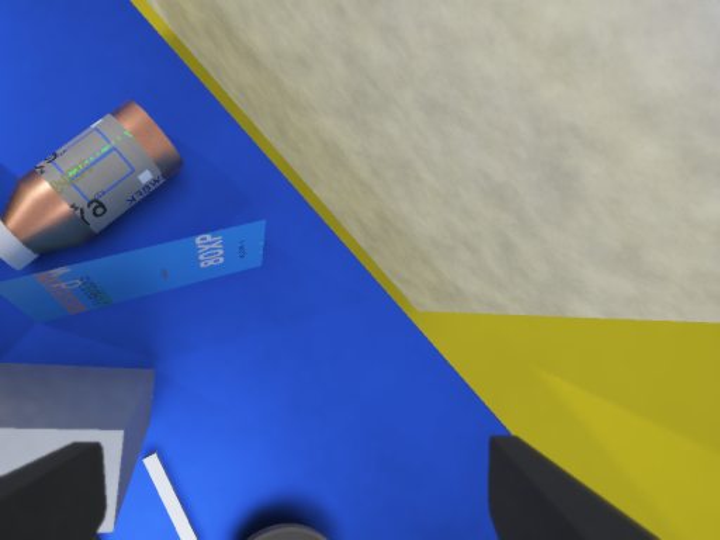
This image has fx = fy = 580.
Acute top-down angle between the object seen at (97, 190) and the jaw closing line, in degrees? about 41°
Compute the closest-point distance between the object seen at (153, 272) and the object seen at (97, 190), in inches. about 0.4 inches
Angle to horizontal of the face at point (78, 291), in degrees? about 73°
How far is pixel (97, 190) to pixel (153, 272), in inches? about 2.2 inches
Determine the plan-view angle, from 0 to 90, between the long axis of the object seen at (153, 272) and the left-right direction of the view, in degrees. about 16°
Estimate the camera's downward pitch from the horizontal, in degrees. about 73°
